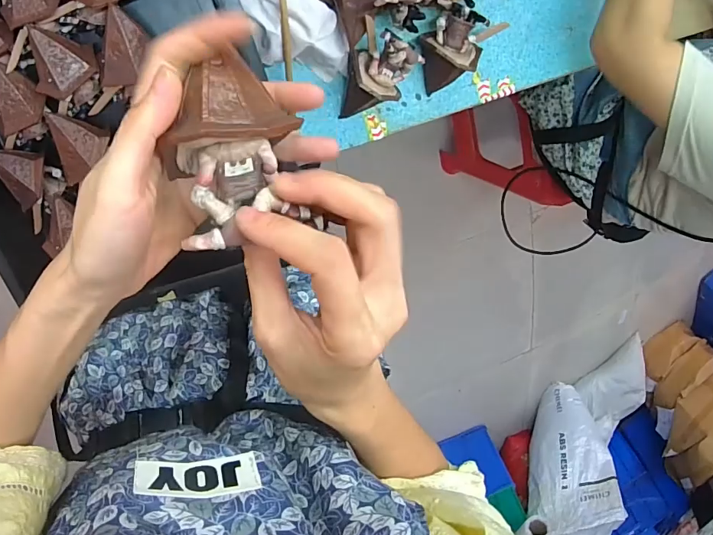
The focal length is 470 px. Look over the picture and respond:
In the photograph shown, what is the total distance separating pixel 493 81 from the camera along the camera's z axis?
1.630 ft

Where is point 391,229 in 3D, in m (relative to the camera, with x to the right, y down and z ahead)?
(0.015, -0.015, 0.197)

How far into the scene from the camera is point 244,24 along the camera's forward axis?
0.175 m

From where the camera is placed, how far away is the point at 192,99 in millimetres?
184

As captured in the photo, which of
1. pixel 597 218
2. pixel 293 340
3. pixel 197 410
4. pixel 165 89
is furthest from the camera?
pixel 597 218

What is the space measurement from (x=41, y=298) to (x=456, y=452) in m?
1.720

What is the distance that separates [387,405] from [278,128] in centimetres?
18.3

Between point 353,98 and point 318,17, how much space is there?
9.4 centimetres

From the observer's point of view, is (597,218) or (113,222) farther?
(597,218)

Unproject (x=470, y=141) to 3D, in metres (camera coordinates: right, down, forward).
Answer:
(0.291, -0.289, 1.104)

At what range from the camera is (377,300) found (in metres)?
0.204

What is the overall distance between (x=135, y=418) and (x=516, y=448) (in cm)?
181.6

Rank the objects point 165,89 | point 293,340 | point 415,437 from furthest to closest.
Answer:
point 415,437, point 293,340, point 165,89

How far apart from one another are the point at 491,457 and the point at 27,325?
1.796 metres

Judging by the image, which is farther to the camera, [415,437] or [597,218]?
[597,218]

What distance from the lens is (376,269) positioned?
0.200 m

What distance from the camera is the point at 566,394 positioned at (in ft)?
5.660

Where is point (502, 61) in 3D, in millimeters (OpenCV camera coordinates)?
(181, -219, 488)

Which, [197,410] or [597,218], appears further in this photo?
[597,218]

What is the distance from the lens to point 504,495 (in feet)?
4.885

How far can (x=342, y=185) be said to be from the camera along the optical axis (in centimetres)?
19.2

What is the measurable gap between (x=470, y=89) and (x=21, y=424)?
523 millimetres

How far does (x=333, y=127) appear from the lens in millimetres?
480
